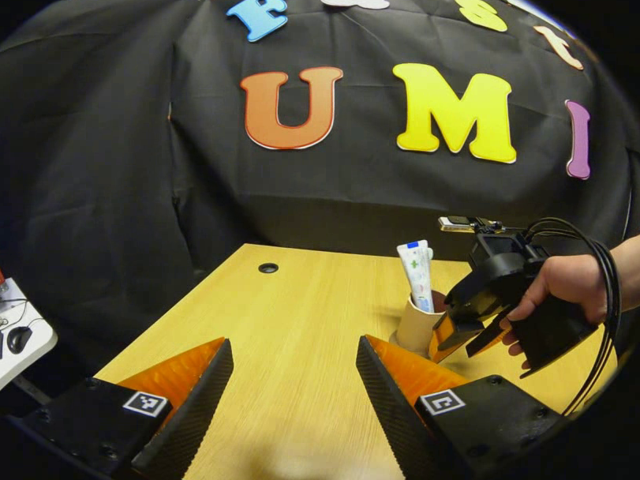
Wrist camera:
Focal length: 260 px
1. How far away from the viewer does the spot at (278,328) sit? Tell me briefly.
0.418 m from the camera.
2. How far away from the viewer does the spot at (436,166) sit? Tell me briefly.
0.586 m from the camera.
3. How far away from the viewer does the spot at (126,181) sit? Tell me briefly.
0.541 m from the camera.
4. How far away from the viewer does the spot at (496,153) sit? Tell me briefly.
0.523 m from the camera.
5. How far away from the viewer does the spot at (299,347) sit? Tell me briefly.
0.376 m from the camera.
